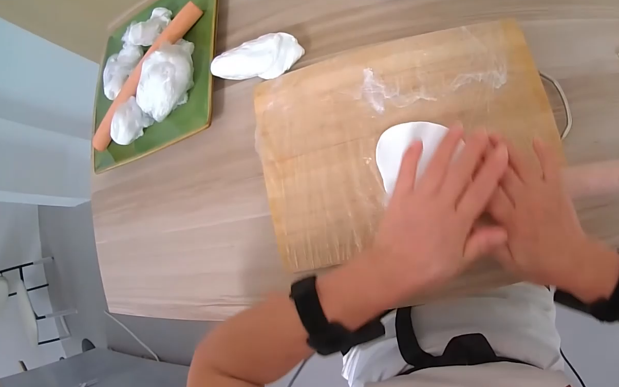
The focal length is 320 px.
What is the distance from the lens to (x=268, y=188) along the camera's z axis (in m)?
0.347

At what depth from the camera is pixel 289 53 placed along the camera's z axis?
334mm

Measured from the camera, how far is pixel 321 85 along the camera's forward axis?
0.331 meters

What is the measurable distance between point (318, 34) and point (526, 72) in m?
0.246

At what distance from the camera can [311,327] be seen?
24.6cm

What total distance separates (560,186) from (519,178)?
4.4cm

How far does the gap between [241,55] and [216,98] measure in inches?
3.24

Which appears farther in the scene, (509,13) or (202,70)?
(202,70)

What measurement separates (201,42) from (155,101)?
10.9 centimetres

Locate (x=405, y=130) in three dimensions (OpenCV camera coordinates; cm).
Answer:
(9.1, -6.0, 28.9)

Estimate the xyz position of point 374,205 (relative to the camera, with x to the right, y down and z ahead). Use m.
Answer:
(0.063, 0.012, 0.304)

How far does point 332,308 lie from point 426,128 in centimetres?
18.6

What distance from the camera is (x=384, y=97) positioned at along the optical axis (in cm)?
30.6

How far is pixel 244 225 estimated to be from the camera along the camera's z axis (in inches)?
14.40

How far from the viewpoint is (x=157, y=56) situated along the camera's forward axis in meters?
0.355

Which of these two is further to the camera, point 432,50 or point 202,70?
point 202,70

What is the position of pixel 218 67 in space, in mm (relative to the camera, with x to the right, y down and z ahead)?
(-119, -149, 356)

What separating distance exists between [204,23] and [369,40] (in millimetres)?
253

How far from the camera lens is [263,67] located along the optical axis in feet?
1.113

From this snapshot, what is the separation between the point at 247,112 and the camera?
1.203ft
